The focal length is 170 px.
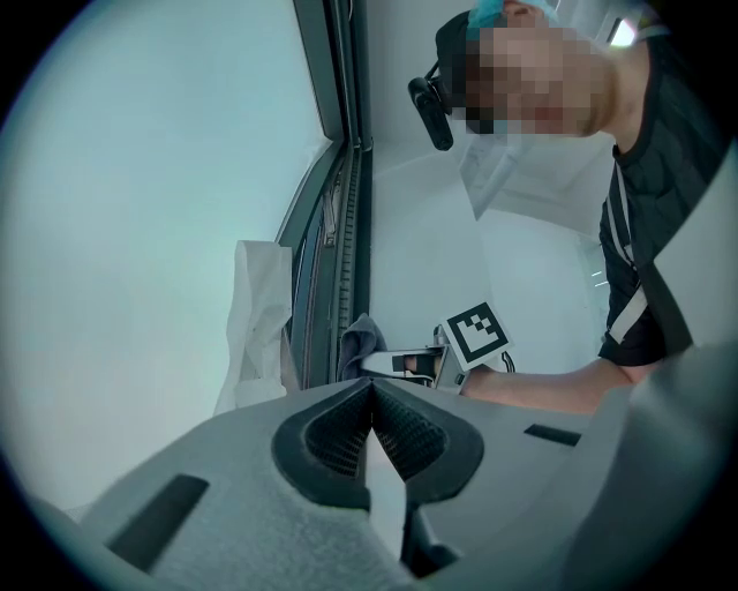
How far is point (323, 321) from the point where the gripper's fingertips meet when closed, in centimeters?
19.1

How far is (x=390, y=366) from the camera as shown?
208 mm

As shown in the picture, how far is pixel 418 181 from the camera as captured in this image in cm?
38.8

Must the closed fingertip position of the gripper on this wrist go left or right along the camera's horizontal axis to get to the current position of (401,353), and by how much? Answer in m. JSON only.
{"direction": "right", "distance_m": 0.031}

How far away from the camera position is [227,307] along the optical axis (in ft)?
0.656

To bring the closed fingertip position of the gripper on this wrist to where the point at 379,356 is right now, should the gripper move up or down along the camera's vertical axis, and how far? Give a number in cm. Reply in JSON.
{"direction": "down", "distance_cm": 2.6}

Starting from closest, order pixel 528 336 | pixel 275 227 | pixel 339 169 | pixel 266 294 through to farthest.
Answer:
pixel 266 294
pixel 275 227
pixel 339 169
pixel 528 336

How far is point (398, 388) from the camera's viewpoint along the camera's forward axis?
91 millimetres

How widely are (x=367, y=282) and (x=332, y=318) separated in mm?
99

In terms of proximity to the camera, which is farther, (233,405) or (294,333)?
(294,333)

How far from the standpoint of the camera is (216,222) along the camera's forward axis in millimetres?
164

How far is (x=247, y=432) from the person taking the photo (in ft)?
0.156

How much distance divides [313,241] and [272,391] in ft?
0.863

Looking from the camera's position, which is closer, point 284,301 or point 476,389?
point 476,389

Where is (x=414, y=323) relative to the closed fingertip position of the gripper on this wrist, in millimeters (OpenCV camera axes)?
(73, -1, 198)

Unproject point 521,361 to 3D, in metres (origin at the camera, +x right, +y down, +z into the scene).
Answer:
(1.129, 0.499, 1.009)

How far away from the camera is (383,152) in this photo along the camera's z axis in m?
0.423

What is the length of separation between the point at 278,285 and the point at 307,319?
0.275ft

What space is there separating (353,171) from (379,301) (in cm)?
29.2

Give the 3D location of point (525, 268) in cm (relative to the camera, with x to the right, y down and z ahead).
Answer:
(137.5, -23.6, 123.8)

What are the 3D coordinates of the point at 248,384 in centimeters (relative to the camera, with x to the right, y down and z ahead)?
(-16.2, 12.0, 18.9)

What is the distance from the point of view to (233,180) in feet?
0.564

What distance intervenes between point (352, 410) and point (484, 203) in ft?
4.640

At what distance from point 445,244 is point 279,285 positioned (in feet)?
1.060

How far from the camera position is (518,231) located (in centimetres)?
132.7

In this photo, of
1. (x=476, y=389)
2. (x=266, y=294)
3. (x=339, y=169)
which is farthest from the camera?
(x=339, y=169)

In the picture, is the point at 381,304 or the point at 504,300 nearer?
the point at 381,304
